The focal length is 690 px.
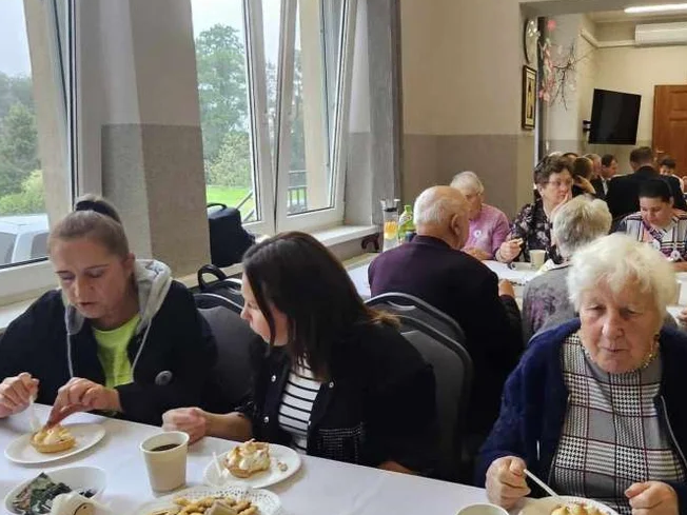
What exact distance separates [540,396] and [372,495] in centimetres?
44

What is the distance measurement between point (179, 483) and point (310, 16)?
3.84m

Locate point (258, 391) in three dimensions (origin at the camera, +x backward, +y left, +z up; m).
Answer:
(-1.68, 0.21, -0.33)

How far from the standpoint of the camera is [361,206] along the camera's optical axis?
15.8 feet

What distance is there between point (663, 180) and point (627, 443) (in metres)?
2.85

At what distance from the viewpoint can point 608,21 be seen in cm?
1044

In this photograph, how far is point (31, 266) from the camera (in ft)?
8.03

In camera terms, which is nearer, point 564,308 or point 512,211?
point 564,308

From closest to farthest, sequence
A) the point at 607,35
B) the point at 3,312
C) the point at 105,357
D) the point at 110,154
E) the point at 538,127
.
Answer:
1. the point at 105,357
2. the point at 3,312
3. the point at 110,154
4. the point at 538,127
5. the point at 607,35

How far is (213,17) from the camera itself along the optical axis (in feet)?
11.4

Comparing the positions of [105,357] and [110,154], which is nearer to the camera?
[105,357]

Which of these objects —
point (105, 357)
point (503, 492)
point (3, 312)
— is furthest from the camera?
point (3, 312)

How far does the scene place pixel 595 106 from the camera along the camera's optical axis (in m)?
9.98

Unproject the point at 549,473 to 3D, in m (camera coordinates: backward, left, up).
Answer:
(-1.42, -0.42, -0.44)

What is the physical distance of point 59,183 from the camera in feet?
8.48

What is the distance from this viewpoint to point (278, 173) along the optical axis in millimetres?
3998

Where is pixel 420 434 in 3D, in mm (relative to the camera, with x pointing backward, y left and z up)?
(-1527, -170, -392)

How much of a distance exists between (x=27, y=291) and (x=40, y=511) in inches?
59.0

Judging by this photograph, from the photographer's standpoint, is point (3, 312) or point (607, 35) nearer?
point (3, 312)

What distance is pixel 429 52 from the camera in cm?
530

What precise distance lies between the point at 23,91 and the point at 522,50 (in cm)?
387

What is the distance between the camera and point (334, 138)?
186 inches

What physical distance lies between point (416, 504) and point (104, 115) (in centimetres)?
205
